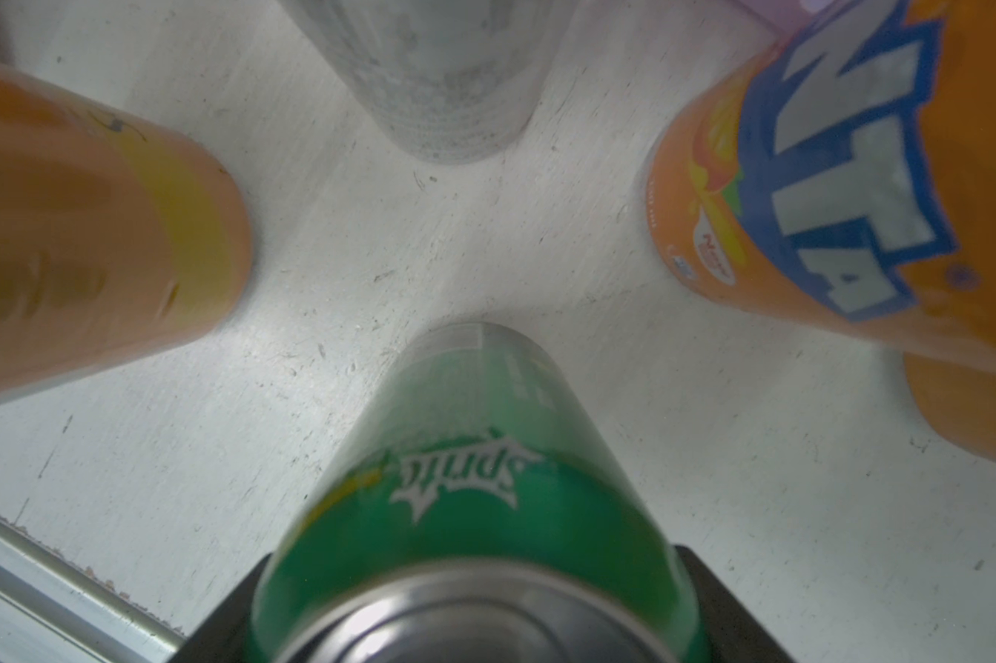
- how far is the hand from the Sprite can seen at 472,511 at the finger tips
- 4.3 cm
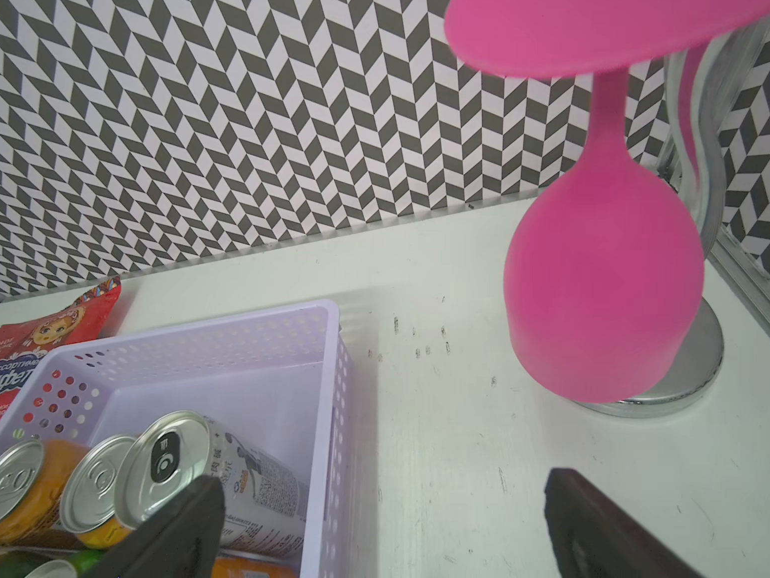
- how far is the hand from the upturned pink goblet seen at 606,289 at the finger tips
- 10.7 cm
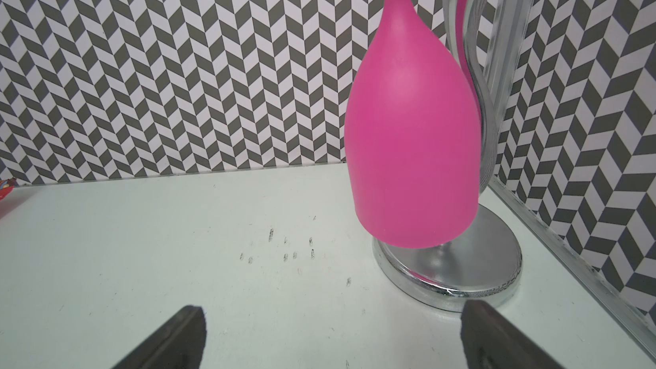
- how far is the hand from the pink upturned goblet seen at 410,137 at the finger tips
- 8.5 cm
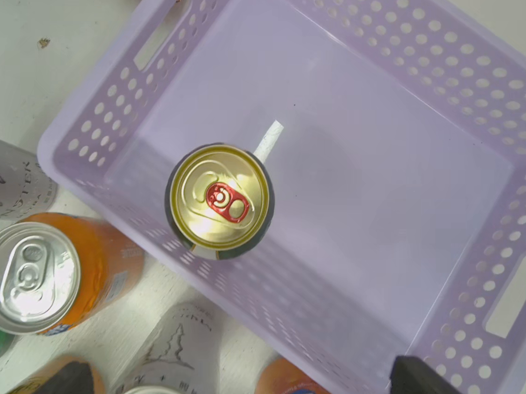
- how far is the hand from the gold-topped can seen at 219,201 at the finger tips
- 9.3 cm
